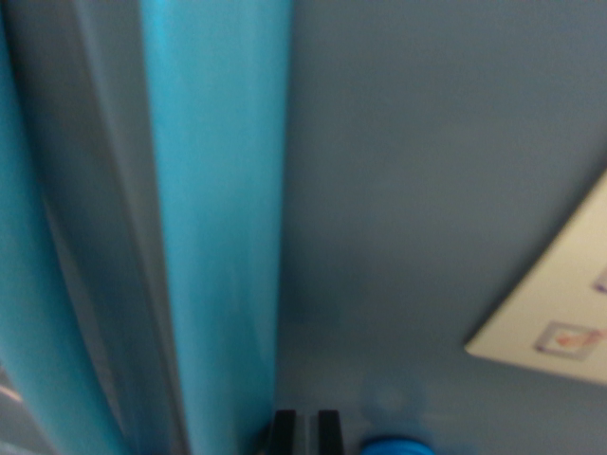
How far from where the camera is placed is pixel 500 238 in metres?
0.143

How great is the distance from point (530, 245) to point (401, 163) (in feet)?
0.134

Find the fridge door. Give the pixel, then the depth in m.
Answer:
[427,190], 0.135 m

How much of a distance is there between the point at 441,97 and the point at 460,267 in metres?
0.049

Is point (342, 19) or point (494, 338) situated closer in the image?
point (342, 19)

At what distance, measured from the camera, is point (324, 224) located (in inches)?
5.66

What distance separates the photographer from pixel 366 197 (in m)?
0.138

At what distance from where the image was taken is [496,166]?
0.427ft

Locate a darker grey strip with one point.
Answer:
[104,237]

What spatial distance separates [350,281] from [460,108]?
0.184 feet

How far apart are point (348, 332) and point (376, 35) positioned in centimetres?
8.8

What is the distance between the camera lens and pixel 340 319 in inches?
6.57

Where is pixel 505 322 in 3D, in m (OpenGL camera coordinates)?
(0.055, -0.025, -0.163)

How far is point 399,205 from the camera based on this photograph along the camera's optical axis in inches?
5.45

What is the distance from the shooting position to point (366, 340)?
17.2 cm

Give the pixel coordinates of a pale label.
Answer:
(560, 303)

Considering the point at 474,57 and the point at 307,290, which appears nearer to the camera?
the point at 474,57

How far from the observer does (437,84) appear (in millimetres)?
119

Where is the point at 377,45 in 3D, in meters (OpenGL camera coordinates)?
(0.014, 0.037, -0.114)
